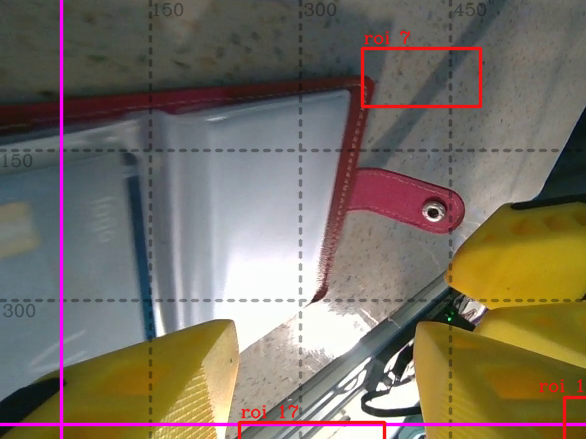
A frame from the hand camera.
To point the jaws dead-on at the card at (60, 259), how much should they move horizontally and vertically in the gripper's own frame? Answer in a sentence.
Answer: Shift 5.6 centimetres to the left and 2.4 centimetres up.
